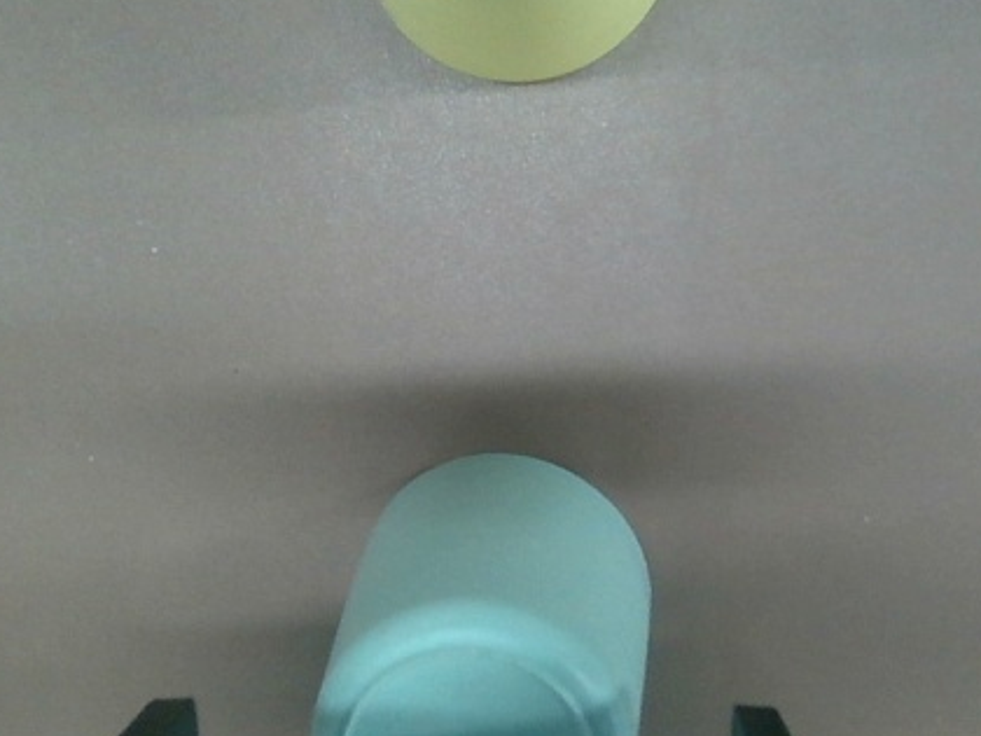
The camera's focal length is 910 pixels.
(1) Give a pixel on a green cup, and its distance along the optical axis in millimetres. If it isn't there, say none.
Solution: 484,699, 148 mm
